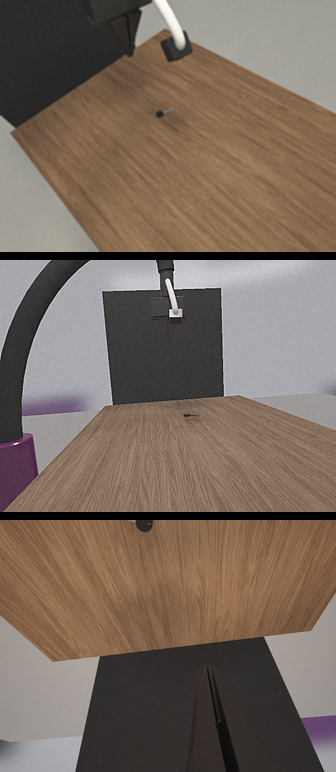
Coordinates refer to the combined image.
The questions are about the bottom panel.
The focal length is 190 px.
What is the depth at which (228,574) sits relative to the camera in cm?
31.4

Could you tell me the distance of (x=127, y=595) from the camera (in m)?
0.338

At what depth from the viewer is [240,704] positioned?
1.930ft

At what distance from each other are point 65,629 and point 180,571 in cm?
26.0

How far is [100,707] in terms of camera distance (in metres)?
0.648

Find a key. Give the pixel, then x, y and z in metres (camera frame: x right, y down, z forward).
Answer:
[143, 524], at (-0.031, -0.155, 0.249)

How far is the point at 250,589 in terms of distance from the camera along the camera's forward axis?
0.338 metres

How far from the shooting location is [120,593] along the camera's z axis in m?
0.335

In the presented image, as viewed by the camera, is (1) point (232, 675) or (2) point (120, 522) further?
(1) point (232, 675)

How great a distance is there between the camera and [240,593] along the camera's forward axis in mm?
345

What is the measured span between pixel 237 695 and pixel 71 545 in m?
0.566

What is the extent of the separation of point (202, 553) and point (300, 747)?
1.758ft

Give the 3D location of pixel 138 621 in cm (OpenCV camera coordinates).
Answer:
(-5.9, -5.0, 38.8)

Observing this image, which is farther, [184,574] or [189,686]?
[189,686]

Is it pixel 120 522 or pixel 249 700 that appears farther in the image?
pixel 249 700

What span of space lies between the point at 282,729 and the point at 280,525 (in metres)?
0.500

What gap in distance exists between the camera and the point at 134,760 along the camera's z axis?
538mm

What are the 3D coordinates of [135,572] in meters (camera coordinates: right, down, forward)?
(-0.050, -0.115, 0.304)
